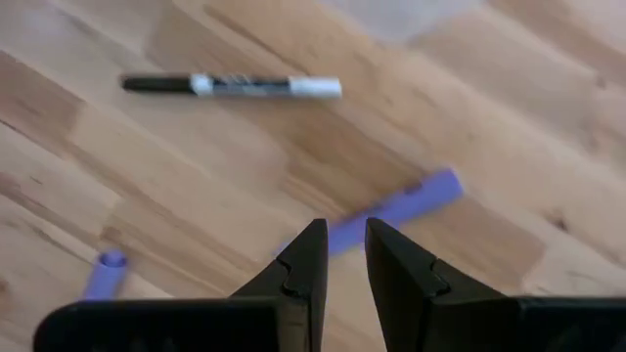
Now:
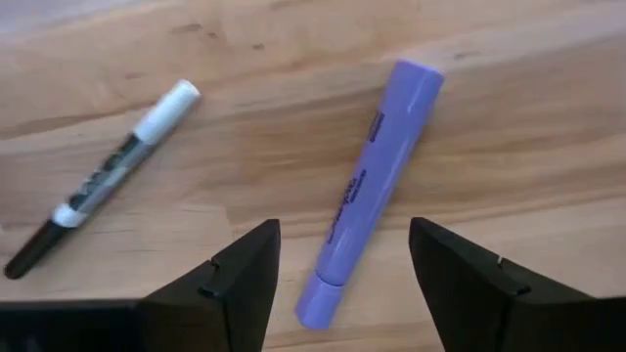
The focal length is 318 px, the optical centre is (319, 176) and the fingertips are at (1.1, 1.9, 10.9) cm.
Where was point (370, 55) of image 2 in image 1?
[437, 154]
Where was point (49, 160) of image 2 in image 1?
[217, 46]
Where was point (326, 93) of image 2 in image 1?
[401, 152]
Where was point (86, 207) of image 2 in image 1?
[220, 92]
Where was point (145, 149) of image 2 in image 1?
[287, 94]
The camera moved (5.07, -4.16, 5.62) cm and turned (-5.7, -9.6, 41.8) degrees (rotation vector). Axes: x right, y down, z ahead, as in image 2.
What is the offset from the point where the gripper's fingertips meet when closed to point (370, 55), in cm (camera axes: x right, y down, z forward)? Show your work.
Match in image 1: (437, 154)
Lens distortion: small
With the camera's turn undone = (437, 154) rotated by (5.7, 9.6, -41.8) degrees = (439, 21)
Shift in x = 439 - 370 = 69 px
Pixels from centre = 439 - 319 = 120 px
Depth = (focal length * move right - pixels from centre * move ahead) / shift = (318 * 5.07 - 120 * 5.62) / 69 = (1612.26 - 674.4) / 69 = 937.86 / 69 = 13.6 cm
Right of the camera = (x - centre x) * depth / focal length = (370 - 319) * 13.6 / 318 = 2.2 cm
Down from the camera = (y - centre y) * depth / focal length = (55 - 176) * 13.6 / 318 = -5.2 cm
Offset = (right, down, depth) - fingertips = (2.2, -5.2, 13.6) - (1.1, 1.9, 10.9) = (1.1, -7.1, 2.7) cm
Would the fingertips close on that exact spot? no
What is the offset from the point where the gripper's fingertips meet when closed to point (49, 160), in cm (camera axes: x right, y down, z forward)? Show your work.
Match in image 1: (217, 46)
Lens distortion: small
With the camera's turn undone = (217, 46) rotated by (5.7, 9.6, -41.8) degrees = (198, 101)
Shift in x = 198 - 49 = 149 px
Pixels from centre = 198 - 319 = -121 px
Depth = (focal length * move right - pixels from centre * move ahead) / shift = (318 * 5.07 - (-121) * 5.62) / 149 = (1612.26 - (-680.02)) / 149 = 2292.28 / 149 = 15.4 cm
Right of the camera ~ -13.3 cm
Down from the camera ~ -0.8 cm
Offset = (right, down, depth) - fingertips = (-13.3, -0.8, 15.4) - (1.1, 1.9, 10.9) = (-14.4, -2.7, 4.5) cm
Would the fingertips close on that exact spot? no
